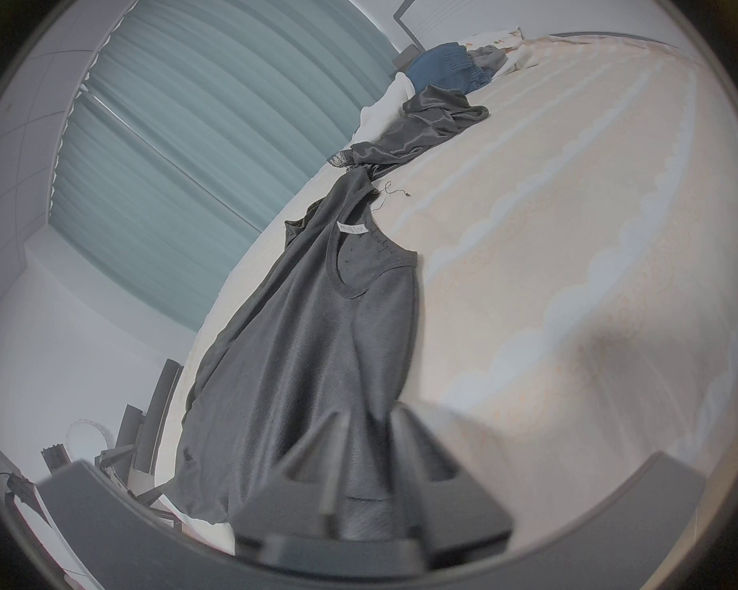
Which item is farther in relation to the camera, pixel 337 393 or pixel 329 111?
pixel 329 111

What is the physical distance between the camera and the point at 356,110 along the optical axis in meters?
1.151

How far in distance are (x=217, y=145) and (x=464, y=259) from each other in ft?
5.955

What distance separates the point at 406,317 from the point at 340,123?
1627 mm

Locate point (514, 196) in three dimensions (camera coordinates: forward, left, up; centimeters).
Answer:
(11.5, -9.8, 6.7)

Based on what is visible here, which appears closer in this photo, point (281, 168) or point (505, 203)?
point (505, 203)

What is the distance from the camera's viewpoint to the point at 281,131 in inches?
44.92

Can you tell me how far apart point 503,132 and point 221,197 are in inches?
71.81

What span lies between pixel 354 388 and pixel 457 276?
92 mm

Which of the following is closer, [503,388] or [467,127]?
[503,388]

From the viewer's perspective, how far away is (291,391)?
14.9 cm

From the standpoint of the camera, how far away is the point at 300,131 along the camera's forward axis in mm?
1173

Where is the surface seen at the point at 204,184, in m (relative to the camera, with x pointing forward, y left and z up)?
(1.208, 1.255, 0.849)

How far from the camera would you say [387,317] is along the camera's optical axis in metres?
0.141

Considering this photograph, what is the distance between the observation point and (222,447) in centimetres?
18.1

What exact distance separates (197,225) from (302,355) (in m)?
1.948

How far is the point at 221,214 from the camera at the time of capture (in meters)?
1.391

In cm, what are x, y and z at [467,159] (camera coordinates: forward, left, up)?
(17.4, -9.9, 13.5)

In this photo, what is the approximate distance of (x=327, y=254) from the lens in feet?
0.770

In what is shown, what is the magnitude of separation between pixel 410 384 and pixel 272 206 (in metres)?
1.742

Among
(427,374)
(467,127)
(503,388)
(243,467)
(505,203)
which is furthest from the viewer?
(467,127)

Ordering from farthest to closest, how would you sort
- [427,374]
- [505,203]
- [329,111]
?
[329,111] → [505,203] → [427,374]

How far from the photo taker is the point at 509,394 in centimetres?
6.8
